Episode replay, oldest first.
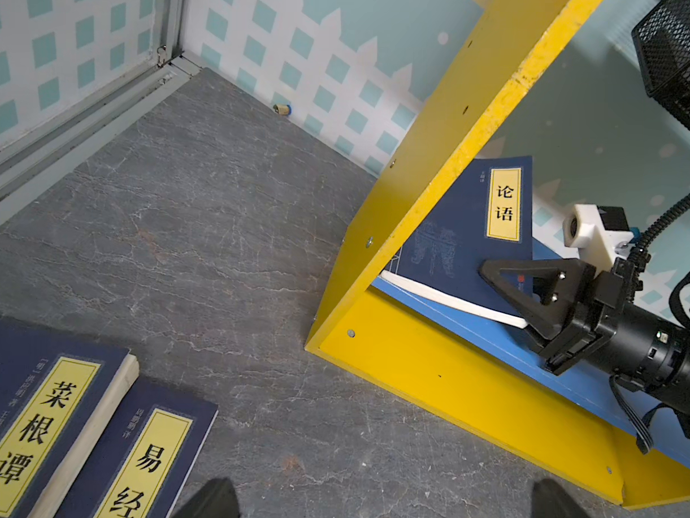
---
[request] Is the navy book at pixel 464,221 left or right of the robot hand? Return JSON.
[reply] {"answer": "right"}
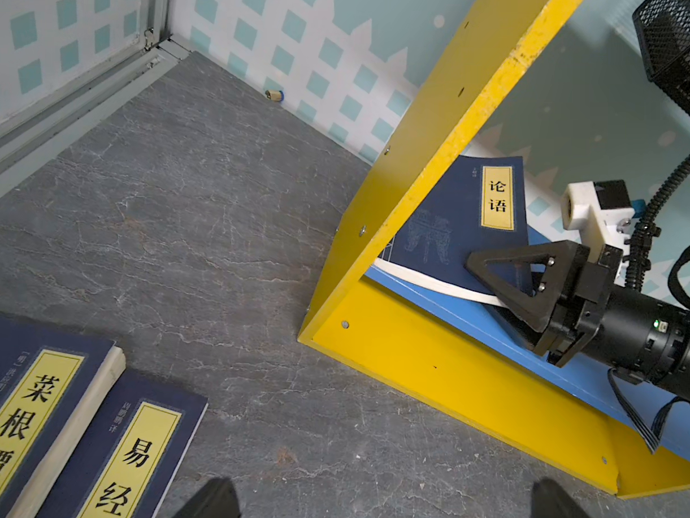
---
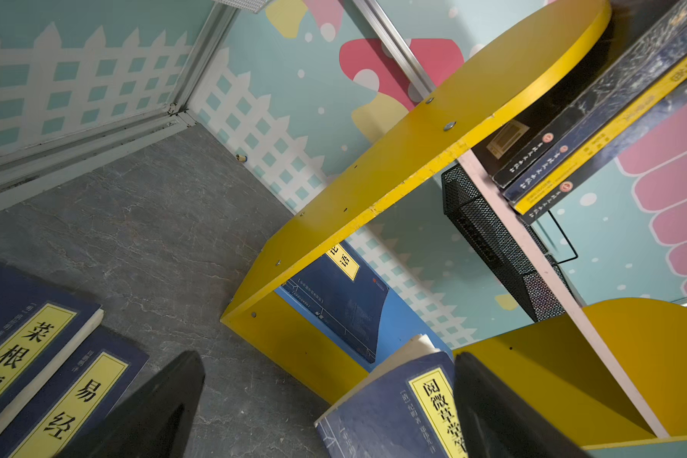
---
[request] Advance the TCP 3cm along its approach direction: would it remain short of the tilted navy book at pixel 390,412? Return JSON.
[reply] {"answer": true}
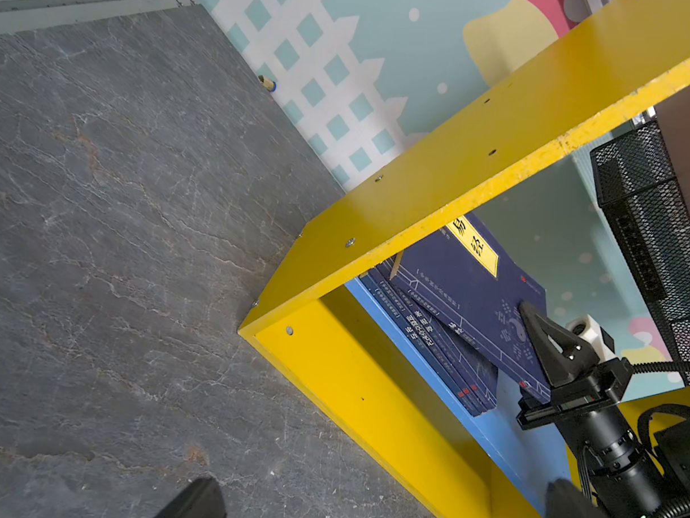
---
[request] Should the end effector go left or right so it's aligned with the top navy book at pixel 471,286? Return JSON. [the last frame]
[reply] {"answer": "right"}
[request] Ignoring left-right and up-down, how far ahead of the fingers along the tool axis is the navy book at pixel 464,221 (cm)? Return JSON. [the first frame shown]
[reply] {"answer_cm": 29.1}
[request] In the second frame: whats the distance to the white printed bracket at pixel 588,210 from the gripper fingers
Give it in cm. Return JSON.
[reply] {"answer_cm": 30.1}
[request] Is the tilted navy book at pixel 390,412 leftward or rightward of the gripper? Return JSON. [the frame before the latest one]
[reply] {"answer": "right"}
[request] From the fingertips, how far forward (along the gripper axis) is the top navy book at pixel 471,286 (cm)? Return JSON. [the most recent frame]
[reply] {"answer_cm": 24.8}
